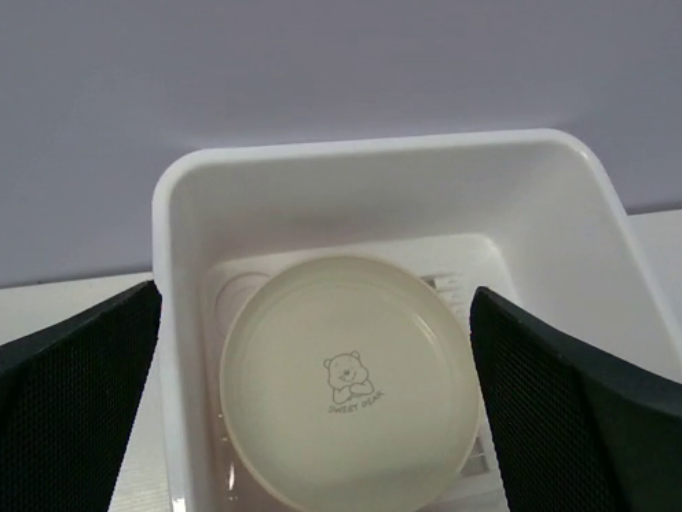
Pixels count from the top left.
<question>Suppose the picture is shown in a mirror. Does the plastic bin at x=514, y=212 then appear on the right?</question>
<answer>No.</answer>
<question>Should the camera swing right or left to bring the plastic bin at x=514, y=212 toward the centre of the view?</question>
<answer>Right.</answer>
